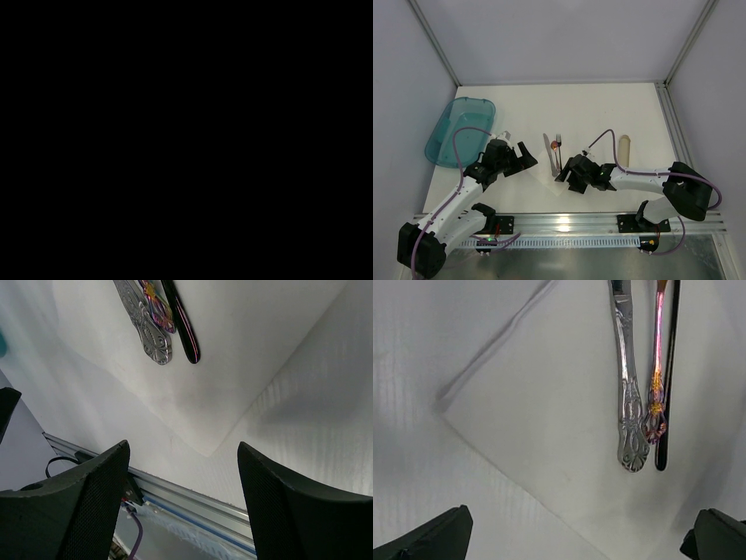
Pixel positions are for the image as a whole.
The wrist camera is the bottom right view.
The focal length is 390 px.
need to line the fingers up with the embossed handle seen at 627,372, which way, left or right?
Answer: right
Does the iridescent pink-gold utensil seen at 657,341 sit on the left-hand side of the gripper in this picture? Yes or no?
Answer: No
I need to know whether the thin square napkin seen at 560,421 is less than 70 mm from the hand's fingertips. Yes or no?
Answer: No
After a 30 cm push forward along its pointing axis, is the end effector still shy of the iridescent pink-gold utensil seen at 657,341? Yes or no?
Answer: No
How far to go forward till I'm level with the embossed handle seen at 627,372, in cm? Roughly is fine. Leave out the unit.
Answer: 14
